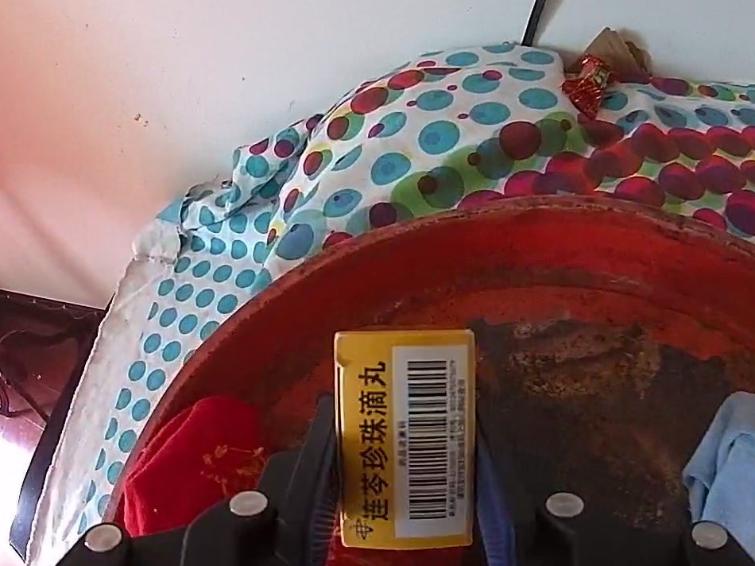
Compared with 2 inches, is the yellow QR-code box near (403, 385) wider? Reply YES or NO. NO
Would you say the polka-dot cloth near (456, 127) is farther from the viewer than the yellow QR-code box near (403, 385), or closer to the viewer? farther
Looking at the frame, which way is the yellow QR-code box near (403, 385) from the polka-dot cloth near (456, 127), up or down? down
